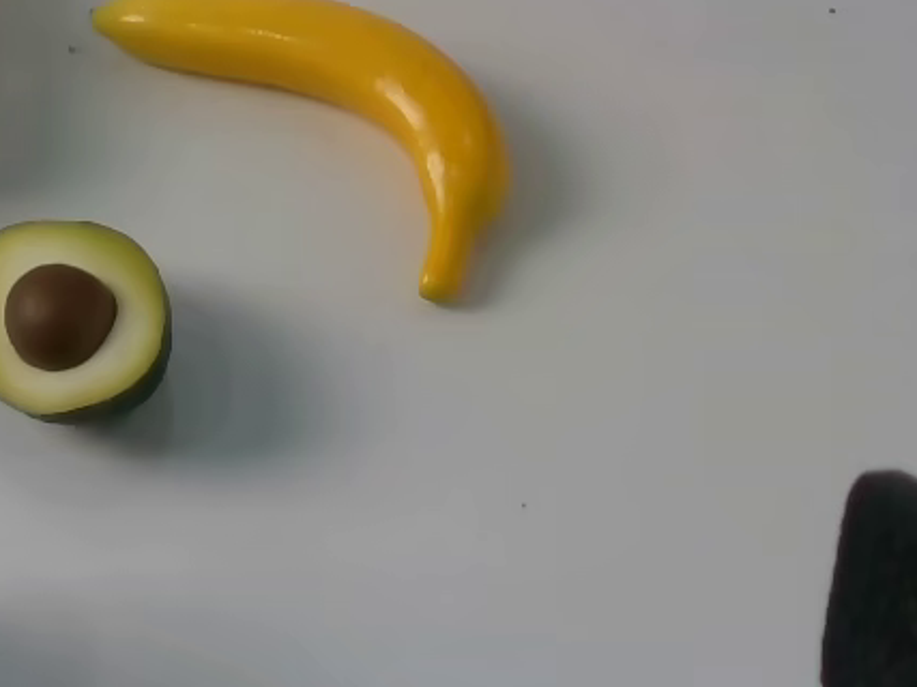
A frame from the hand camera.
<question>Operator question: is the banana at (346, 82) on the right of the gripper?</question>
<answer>yes</answer>
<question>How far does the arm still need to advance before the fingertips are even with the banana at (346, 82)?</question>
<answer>About 37.5 centimetres, forward only.</answer>
